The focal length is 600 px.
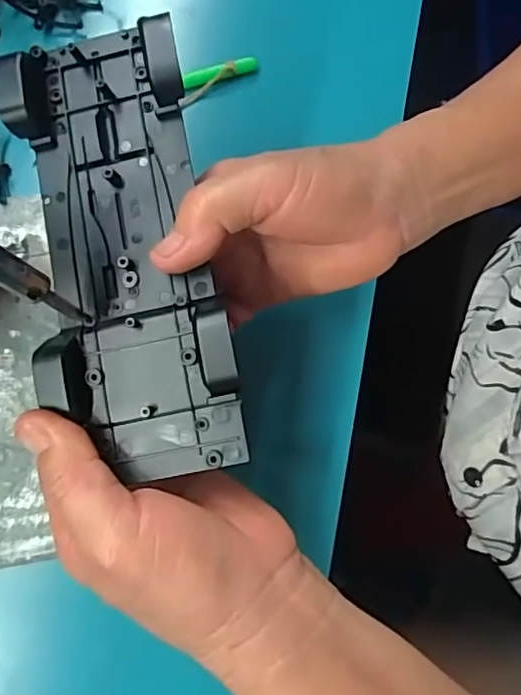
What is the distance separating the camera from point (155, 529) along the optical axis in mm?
218

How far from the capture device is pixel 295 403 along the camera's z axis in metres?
0.32

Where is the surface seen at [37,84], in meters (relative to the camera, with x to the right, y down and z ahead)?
(-0.101, -0.119, 0.259)

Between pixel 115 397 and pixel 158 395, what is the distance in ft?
0.06

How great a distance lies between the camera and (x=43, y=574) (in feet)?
0.98

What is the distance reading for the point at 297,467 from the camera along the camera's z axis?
31.0 cm

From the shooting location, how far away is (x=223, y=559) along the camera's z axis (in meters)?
0.23

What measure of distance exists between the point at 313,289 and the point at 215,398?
0.08 m

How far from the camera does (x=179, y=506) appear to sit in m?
0.23

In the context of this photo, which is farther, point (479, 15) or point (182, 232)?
point (479, 15)

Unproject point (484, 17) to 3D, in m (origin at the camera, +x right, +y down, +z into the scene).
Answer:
(0.385, -0.569, 0.978)

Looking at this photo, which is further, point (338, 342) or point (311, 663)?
point (338, 342)

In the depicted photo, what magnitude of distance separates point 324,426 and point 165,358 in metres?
0.11

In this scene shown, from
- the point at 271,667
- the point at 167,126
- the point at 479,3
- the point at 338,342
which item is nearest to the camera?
the point at 271,667

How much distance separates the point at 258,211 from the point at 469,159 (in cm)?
11.1

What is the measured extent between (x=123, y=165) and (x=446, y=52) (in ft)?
3.22

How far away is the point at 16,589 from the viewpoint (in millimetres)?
299

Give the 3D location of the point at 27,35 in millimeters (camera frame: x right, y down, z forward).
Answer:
(-150, -201, 365)

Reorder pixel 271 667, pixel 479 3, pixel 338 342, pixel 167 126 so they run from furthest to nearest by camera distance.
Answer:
pixel 479 3 > pixel 338 342 > pixel 167 126 > pixel 271 667

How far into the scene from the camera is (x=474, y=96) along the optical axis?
284mm

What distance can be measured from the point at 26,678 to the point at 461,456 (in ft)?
0.89

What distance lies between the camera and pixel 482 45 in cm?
102.8

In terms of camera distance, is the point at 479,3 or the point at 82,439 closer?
the point at 82,439
